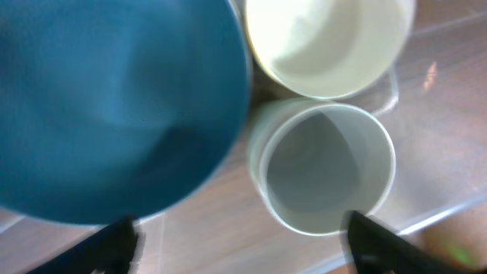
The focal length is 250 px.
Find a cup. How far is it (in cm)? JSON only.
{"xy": [327, 43], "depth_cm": 21.6}
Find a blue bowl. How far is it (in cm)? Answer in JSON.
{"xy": [125, 69], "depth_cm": 20.2}
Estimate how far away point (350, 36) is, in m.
0.210
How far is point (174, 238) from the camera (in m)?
0.280
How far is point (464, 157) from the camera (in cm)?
29.8
